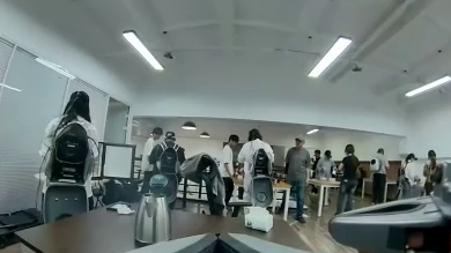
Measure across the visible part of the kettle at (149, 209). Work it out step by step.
True size: about 11.6 cm
Endpoints: (139, 209), (168, 209)
Size in the image = 168 - 139 = 29 px
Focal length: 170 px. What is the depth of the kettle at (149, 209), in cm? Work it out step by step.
Depth = focal length * true size / size in the image = 170 * 11.6 / 29 = 68.0 cm
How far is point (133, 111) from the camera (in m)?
4.467
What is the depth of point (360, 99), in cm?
415.8
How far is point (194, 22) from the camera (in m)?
2.987
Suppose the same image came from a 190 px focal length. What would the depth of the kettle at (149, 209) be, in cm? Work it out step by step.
Depth = focal length * true size / size in the image = 190 * 11.6 / 29 = 76.0 cm
